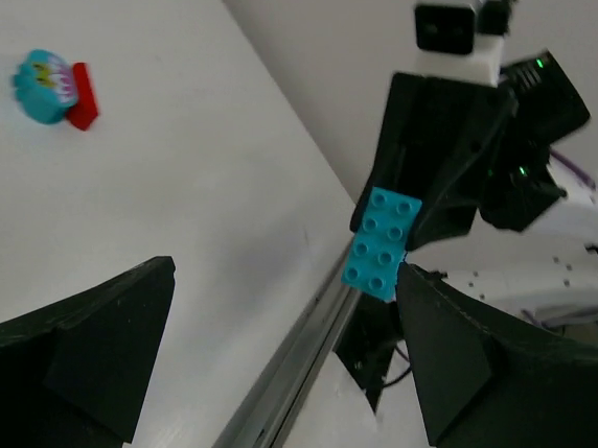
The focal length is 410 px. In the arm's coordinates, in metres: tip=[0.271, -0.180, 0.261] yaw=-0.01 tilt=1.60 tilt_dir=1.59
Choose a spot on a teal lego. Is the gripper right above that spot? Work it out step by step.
Teal lego: pixel (376, 254)
Where the gripper would land: (20, 415)
Error right in the picture: about 0.093 m
Error up in the picture: about 0.067 m
Picture right, in the arm's axes = (cos(yaw), sin(yaw)) = (cos(-0.01), sin(-0.01)) = (1.000, -0.010)
Picture up, in the arm's axes = (-sin(yaw), cos(yaw)) = (0.010, 1.000)
Move = error right * picture right + error up * picture up = 0.093 * (1.000, -0.010) + 0.067 * (0.010, 1.000) = (0.094, 0.066) m
New position = tip + move = (0.271, -0.180) + (0.094, 0.066) = (0.365, -0.114) m
Distance to move = sqrt(0.094^2 + 0.066^2) = 0.115 m
Lined up (within 0.02 m)? 0.115 >= 0.02, so no
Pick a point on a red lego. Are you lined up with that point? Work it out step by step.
Red lego: pixel (84, 113)
Where the gripper would land: (20, 415)
Error right in the picture: about -0.066 m (measured in the arm's xy plane; from this camera angle, the point appears right of the landing spot)
Error up in the picture: about 0.260 m
Picture right, in the arm's axes = (cos(yaw), sin(yaw)) = (cos(-0.01), sin(-0.01)) = (1.000, -0.010)
Picture up, in the arm's axes = (-sin(yaw), cos(yaw)) = (0.010, 1.000)
Move = error right * picture right + error up * picture up = -0.066 * (1.000, -0.010) + 0.260 * (0.010, 1.000) = (-0.063, 0.261) m
New position = tip + move = (0.271, -0.180) + (-0.063, 0.261) = (0.208, 0.081) m
Distance to move = sqrt((-0.063)^2 + 0.261^2) = 0.268 m
Lined up (within 0.02 m)? 0.268 >= 0.02, so no
